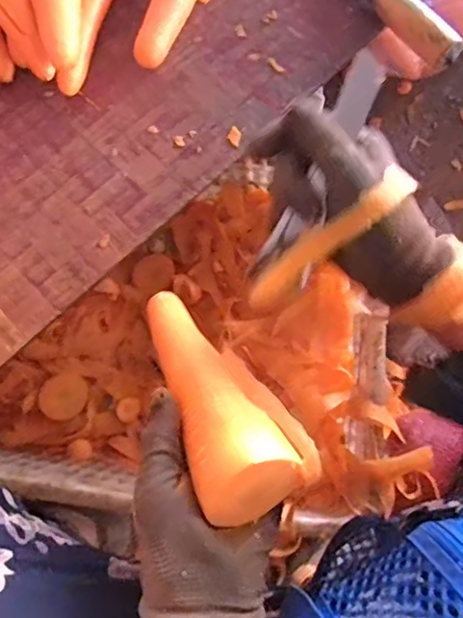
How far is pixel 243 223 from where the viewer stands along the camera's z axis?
0.642 meters

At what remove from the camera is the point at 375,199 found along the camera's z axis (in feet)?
1.062

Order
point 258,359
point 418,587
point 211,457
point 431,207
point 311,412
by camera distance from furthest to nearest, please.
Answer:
point 431,207 → point 258,359 → point 311,412 → point 211,457 → point 418,587

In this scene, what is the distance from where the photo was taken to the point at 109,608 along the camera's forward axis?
13.80 inches

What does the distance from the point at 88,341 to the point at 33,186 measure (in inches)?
9.59

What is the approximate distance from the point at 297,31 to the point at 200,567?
17.03 inches

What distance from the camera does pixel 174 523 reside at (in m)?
0.322

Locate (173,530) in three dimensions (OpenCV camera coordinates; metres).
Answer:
(-0.032, 0.123, 0.320)

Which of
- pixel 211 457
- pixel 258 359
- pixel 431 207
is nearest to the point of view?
pixel 211 457

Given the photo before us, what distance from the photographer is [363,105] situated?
1.109ft

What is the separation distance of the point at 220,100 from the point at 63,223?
0.172 metres

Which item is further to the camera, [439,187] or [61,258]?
[439,187]

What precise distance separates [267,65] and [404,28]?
0.119m

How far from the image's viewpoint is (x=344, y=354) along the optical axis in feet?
1.862

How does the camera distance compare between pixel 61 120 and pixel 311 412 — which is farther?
pixel 311 412

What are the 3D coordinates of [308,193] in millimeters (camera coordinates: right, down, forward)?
(50, -74, 353)

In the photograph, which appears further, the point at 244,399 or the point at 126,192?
the point at 126,192

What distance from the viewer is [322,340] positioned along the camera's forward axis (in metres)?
0.579

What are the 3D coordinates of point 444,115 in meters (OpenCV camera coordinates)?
(0.334, -0.304, 0.850)

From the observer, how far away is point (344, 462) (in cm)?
54.0

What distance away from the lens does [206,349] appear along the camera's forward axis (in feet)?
1.310

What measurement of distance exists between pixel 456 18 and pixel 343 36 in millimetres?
378

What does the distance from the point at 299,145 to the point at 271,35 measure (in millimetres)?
198
